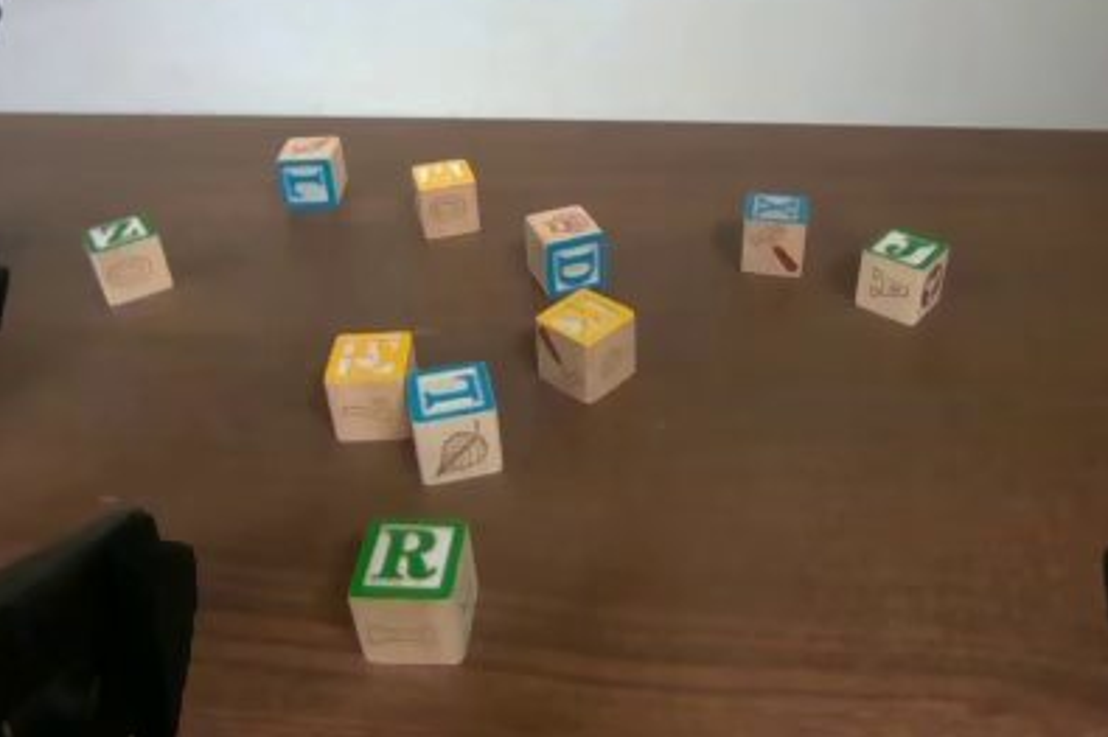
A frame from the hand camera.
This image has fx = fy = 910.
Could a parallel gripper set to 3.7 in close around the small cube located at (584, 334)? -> Yes.
